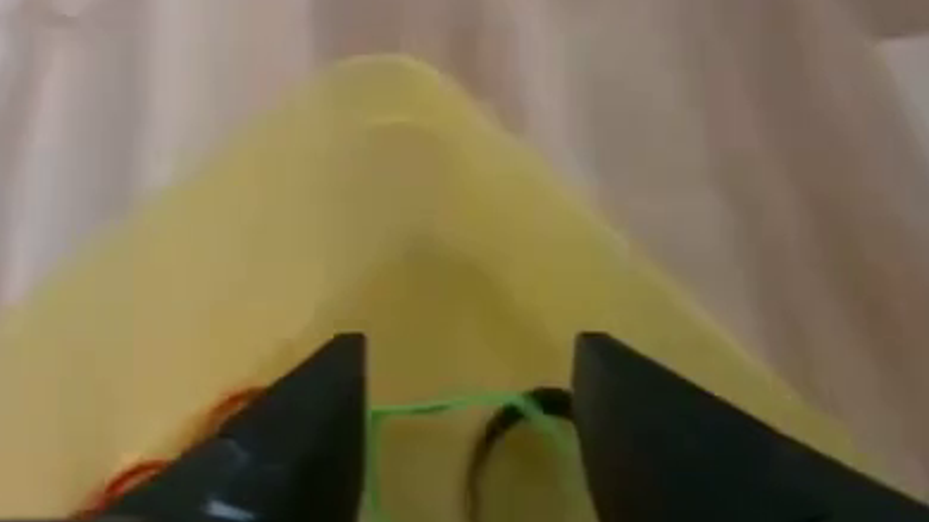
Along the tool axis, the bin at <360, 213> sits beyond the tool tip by 112 mm.
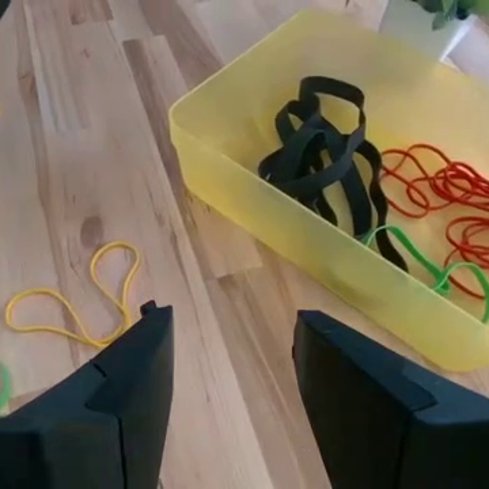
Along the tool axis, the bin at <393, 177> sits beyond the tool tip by 254 mm.
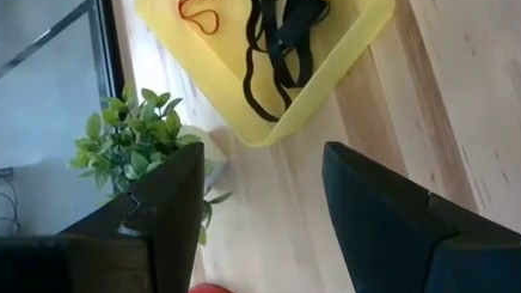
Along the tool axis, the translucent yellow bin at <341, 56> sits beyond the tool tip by 218 mm.
